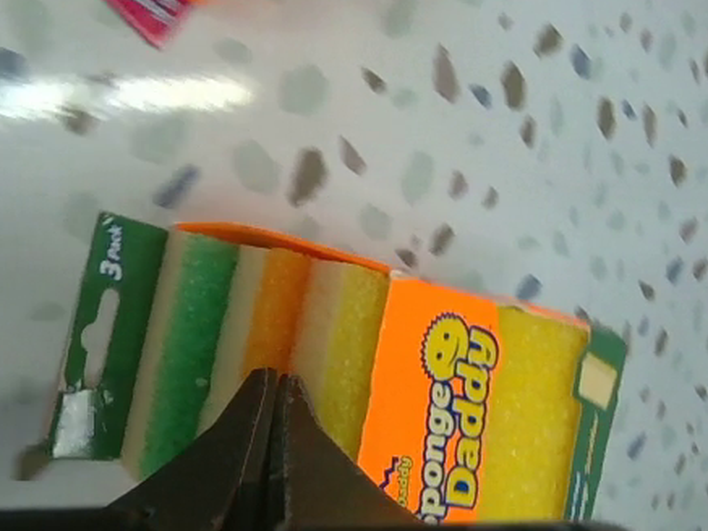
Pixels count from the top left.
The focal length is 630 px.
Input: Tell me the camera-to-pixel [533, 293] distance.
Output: About 29.2 cm.
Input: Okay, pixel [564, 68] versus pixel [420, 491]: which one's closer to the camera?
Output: Pixel [420, 491] is in front.
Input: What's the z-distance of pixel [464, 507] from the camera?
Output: It's about 16.3 cm away.
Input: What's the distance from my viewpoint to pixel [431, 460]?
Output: 15.6 cm, roughly.
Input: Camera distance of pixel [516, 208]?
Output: Around 27.8 cm.
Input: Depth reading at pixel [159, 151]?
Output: It's roughly 17.7 cm from the lens.
